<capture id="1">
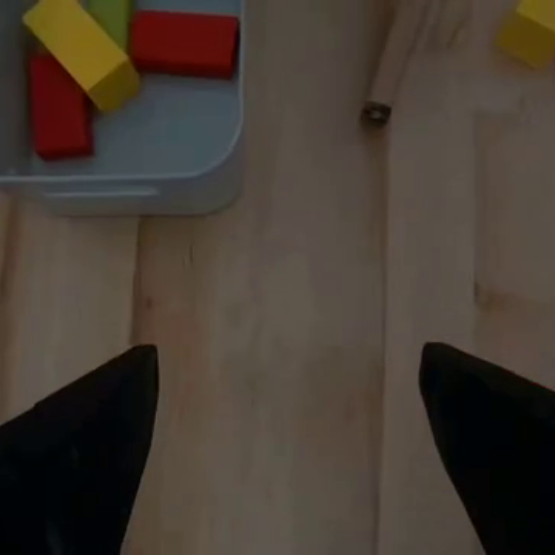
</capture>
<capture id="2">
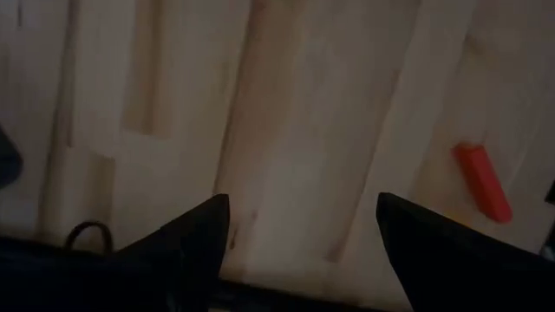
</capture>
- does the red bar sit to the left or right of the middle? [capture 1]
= left
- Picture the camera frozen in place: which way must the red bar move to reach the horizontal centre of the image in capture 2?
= left
